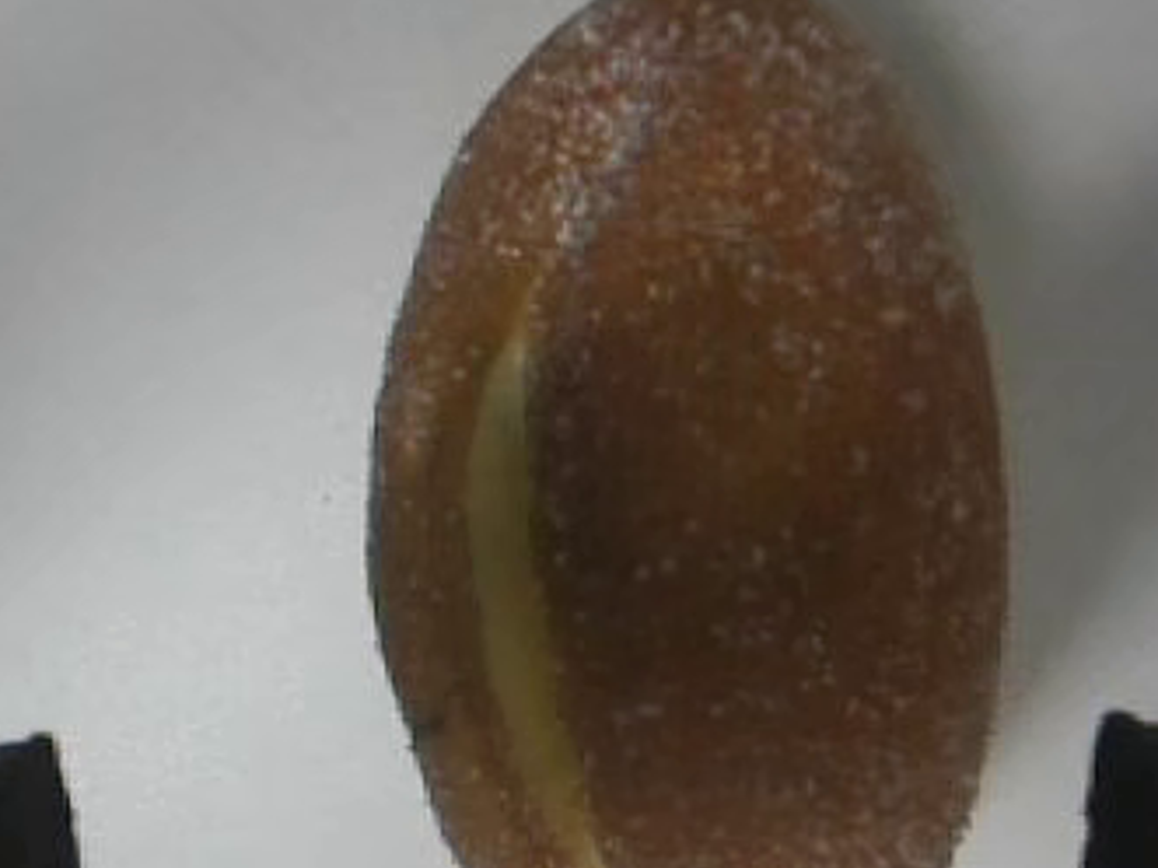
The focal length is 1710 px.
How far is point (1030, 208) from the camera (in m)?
0.210
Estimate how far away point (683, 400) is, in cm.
15.3
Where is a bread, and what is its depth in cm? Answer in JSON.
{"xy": [690, 512], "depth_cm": 15.3}
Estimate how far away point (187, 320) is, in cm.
22.5
